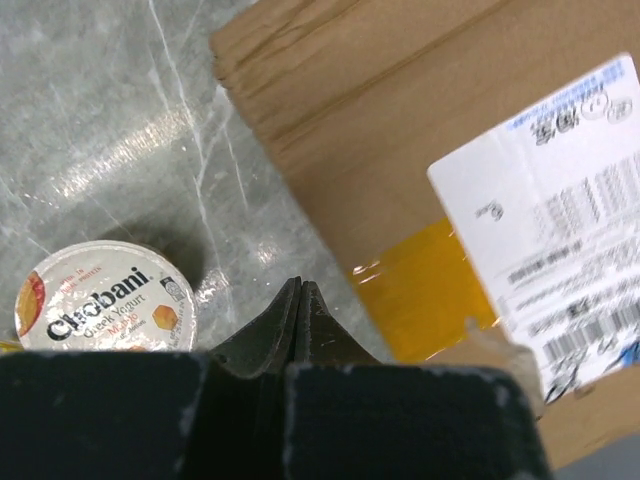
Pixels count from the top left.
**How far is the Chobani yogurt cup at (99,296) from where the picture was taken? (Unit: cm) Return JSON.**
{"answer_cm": 22.4}

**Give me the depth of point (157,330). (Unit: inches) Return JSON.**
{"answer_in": 9.2}

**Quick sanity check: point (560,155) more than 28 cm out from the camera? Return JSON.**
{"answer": false}

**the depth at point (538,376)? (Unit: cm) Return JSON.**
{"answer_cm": 17.7}

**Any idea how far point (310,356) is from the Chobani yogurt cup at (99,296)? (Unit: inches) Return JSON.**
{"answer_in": 7.6}

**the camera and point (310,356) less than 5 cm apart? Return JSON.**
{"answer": false}

